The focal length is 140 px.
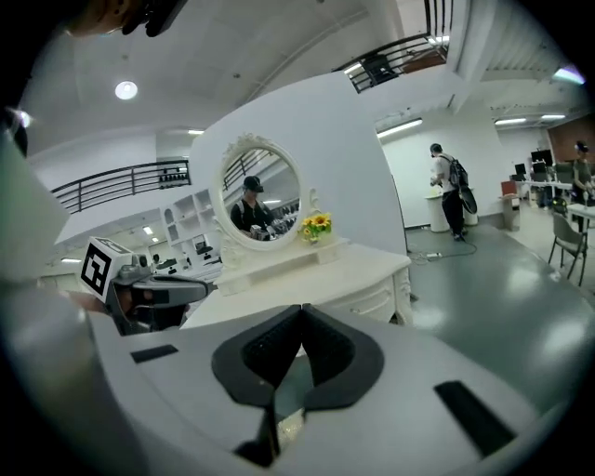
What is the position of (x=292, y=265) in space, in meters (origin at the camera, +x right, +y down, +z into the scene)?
(-0.036, 0.151, 0.745)

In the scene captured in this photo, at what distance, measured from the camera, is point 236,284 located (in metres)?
0.668

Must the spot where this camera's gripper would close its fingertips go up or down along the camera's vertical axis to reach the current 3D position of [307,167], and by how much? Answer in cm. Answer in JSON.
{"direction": "up", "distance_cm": 42.9}

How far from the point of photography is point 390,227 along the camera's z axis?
74.9 cm

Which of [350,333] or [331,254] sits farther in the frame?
[331,254]

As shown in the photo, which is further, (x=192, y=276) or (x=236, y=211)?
(x=192, y=276)

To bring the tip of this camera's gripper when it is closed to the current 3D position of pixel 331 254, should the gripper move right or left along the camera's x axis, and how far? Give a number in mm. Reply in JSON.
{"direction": "right", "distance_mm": 171}

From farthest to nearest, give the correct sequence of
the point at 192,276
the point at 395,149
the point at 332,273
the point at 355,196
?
the point at 395,149 > the point at 192,276 > the point at 355,196 > the point at 332,273

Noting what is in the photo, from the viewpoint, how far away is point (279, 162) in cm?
69.0

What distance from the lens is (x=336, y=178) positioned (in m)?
0.713

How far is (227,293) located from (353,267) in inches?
24.85

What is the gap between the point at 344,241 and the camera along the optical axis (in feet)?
2.336

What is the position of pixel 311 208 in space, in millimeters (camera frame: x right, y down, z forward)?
(69, -155, 745)

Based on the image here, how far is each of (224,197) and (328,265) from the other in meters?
0.682

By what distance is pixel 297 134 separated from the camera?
26.80 inches

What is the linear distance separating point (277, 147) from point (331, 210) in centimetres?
44.5

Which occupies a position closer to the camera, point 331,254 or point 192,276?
point 331,254

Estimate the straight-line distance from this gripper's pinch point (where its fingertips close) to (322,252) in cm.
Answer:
59.4

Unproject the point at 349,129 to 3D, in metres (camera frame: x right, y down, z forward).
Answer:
(0.283, -0.611, 0.656)

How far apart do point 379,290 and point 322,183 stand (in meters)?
0.578

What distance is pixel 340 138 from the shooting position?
668 millimetres

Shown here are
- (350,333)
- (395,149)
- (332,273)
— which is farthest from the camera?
(395,149)

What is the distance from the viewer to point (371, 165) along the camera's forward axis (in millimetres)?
688

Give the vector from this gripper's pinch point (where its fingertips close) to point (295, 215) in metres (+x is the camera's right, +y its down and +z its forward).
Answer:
(-0.014, -0.171, 0.632)

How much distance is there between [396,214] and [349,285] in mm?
586

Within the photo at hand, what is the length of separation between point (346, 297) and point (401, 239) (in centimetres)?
61.3

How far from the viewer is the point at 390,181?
0.698 metres
